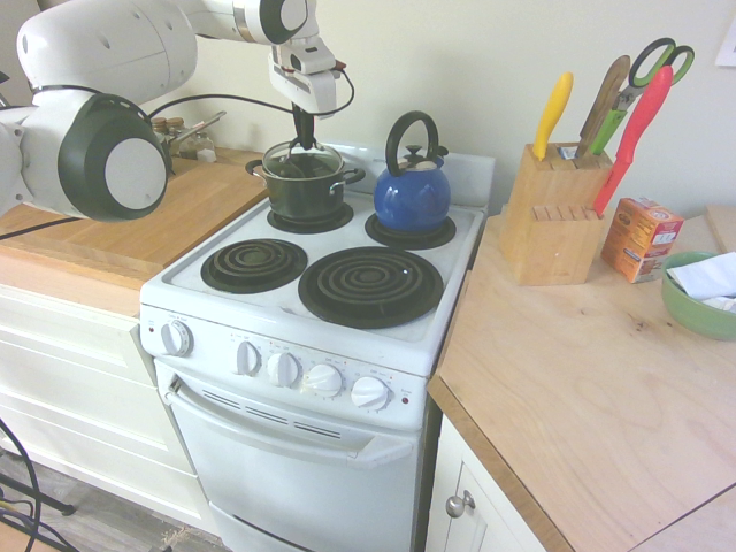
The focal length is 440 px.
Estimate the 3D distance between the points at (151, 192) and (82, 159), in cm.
6.5
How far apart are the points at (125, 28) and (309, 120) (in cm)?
45.2
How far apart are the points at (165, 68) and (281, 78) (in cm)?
40.5
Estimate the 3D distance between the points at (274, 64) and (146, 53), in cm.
44.1
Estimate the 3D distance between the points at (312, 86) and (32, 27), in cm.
41.8
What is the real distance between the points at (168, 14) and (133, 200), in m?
0.216
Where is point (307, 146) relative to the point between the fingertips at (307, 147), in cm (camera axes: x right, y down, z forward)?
0.2, 0.1, -1.2
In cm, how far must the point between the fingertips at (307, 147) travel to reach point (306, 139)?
2.8
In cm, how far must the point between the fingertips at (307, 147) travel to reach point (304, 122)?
6.8
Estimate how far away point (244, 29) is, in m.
0.660
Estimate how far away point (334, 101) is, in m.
0.782
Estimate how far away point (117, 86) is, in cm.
44.0
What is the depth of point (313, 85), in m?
0.749
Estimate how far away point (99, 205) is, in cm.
40.2
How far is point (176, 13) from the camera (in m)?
0.486
